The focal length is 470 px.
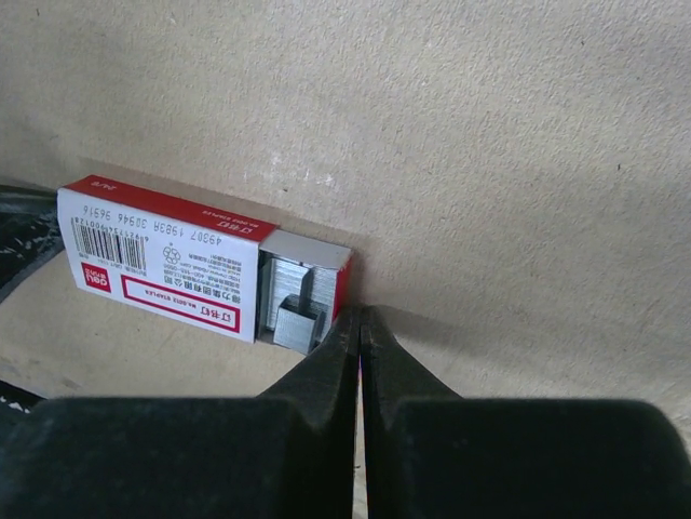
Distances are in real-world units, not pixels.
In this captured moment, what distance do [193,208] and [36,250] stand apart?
0.054 metres

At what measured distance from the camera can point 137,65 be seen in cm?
13.7

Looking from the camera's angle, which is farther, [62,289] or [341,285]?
[62,289]

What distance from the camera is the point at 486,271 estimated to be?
0.133m

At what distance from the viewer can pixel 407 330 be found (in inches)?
5.94

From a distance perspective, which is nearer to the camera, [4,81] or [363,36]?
[363,36]

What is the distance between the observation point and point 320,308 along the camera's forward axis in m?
0.141

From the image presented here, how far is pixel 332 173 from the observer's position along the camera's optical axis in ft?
0.440

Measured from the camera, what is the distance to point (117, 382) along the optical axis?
21.0 centimetres

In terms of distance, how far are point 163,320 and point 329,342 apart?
0.325ft

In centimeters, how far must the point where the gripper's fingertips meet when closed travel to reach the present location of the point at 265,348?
4.5

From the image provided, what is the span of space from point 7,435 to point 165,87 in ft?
0.742

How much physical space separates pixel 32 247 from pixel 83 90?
0.052 m

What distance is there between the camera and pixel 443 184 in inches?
4.94

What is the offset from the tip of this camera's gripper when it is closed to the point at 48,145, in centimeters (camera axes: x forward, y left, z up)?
(1.1, 10.4, 5.6)

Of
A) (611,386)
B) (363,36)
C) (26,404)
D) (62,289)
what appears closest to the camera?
(363,36)

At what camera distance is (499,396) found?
0.515 feet

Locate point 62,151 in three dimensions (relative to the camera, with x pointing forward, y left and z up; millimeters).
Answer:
(159, 94, 36)

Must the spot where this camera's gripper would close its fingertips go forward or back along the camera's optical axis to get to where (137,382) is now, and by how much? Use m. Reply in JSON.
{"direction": "forward", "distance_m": 0.056}

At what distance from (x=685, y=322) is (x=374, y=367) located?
92mm

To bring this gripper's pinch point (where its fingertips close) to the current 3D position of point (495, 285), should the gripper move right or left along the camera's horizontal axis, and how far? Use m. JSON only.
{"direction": "right", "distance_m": 0.039}

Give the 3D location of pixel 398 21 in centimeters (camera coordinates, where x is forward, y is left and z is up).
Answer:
(11.1, -1.3, 5.6)

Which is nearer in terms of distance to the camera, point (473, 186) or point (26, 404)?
point (473, 186)

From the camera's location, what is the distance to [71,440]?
0.033m

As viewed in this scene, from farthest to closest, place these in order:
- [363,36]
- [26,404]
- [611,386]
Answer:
[26,404] → [611,386] → [363,36]

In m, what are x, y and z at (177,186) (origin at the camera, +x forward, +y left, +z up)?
(0.152, 0.053, 0.023)

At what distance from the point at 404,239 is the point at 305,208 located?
0.031 meters
